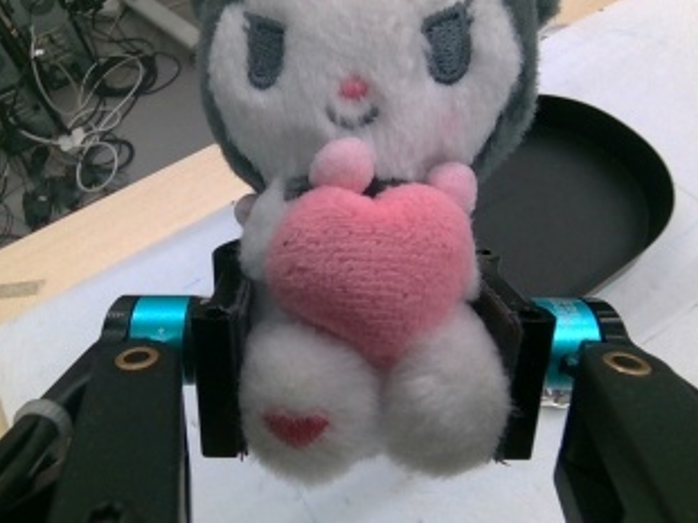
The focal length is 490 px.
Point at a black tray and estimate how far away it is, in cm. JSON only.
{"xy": [577, 199], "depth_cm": 34.7}
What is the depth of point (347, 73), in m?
0.06
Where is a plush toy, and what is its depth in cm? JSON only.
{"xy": [368, 77], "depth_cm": 6.1}
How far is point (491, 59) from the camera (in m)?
0.06
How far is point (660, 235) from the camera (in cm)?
32.8
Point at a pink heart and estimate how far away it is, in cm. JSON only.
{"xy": [372, 260], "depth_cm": 5.4}
